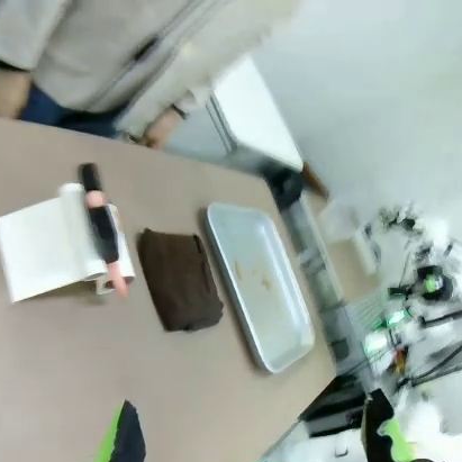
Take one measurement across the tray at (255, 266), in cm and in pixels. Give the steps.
True size ~ 36.9 cm
Edges: (232, 205), (292, 362)
Size in pixels = sqrt((292 - 232)**2 + (362 - 205)**2) = 168 px
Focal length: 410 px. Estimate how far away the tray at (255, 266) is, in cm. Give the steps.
Distance from the camera = focal length * true size / size in pixels = 410 * 36.9 / 168 = 90.1 cm
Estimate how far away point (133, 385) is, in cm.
51.0
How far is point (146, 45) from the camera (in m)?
0.588
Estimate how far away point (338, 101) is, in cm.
358.1
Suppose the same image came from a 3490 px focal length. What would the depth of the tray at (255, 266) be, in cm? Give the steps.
Distance from the camera = focal length * true size / size in pixels = 3490 * 36.9 / 168 = 766.6 cm
